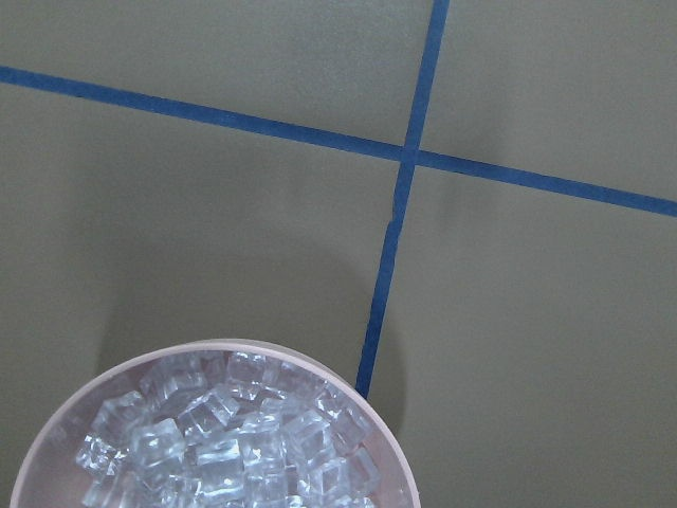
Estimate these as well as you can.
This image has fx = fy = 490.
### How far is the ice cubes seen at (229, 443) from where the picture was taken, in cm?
26.4 cm

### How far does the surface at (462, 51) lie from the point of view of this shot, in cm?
32.0 cm

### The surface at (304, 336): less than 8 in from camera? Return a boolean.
false

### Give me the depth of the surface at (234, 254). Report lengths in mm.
326 mm

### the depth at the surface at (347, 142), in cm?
32.2 cm

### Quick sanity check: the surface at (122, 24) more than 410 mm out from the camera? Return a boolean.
false

